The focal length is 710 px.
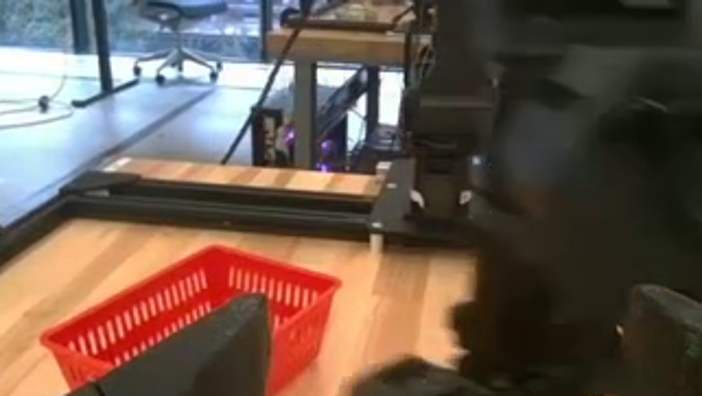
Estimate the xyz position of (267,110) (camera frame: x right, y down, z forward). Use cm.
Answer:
(-30.6, -32.7, 267.1)

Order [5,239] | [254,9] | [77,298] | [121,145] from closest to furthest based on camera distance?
[77,298] → [5,239] → [121,145] → [254,9]

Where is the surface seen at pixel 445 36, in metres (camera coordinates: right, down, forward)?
(0.076, -0.130, 0.567)

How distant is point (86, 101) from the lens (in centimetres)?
458.1

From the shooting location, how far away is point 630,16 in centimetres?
25.0

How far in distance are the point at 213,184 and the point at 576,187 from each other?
601mm

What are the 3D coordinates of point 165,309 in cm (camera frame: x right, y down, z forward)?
(-12.5, 7.5, 48.6)

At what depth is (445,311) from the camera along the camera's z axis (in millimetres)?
552

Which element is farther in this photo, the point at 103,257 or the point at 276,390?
the point at 103,257

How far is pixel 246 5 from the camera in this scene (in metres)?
4.791

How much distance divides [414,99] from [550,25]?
0.351 meters

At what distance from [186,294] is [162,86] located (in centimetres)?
473.5

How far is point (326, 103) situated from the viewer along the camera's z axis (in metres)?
2.378

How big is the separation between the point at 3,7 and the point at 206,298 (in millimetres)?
5255

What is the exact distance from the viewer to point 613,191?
0.636 ft

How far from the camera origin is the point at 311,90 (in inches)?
82.25

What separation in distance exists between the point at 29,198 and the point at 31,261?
108.41 inches

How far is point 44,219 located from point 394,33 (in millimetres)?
1433

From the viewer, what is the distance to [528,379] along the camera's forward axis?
0.916ft

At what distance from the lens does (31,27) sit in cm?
504.6

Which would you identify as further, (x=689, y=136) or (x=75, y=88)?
(x=75, y=88)

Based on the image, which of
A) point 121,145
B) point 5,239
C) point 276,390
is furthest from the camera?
point 121,145

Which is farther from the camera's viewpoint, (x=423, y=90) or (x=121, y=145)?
(x=121, y=145)
